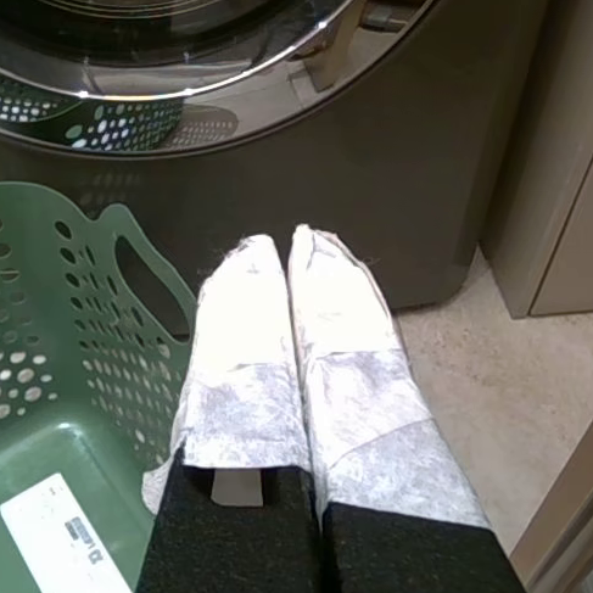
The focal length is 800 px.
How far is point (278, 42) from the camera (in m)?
0.59
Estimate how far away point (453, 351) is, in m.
0.86
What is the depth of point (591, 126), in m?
0.67
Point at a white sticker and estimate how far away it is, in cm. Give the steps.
Location: (67, 557)
Endpoints: (34, 579), (100, 541)
Size in pixels = sqrt((100 - 34)**2 + (579 - 541)**2) = 76 px
True size ~ 6.8 cm
Distance from the camera = focal length * true size / size in pixels = 800 * 6.8 / 76 = 71.6 cm
